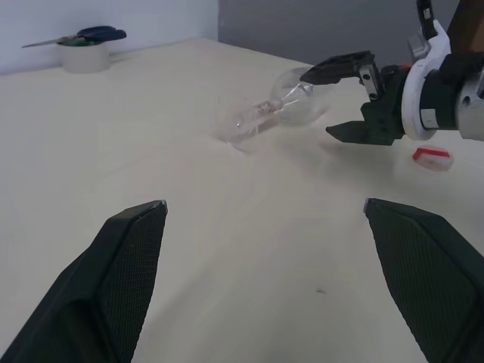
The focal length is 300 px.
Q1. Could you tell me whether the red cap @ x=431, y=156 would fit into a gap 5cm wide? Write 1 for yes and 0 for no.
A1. 1

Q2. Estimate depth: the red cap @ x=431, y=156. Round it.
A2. Around 34cm

